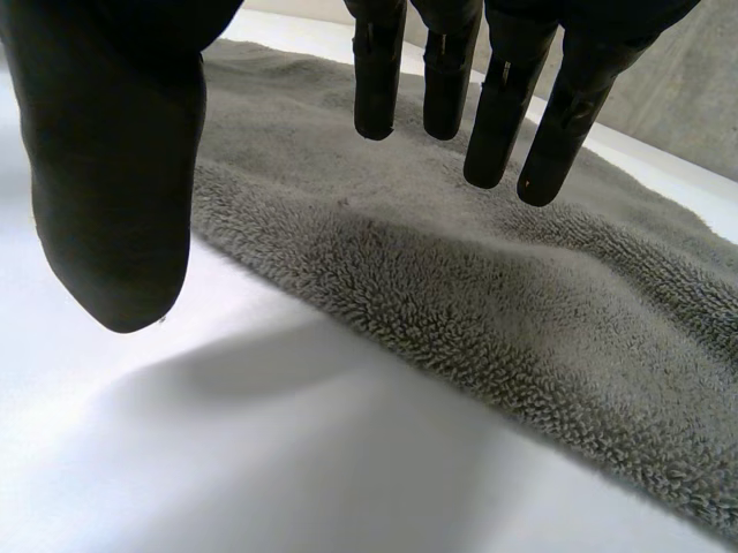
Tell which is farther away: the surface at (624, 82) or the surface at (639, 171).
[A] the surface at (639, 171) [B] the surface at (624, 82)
[B] the surface at (624, 82)
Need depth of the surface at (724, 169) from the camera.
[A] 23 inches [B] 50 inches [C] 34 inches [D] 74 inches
[A] 23 inches
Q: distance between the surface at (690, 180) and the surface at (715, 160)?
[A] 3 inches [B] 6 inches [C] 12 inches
[A] 3 inches
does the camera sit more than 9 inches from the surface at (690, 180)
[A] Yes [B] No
[A] Yes
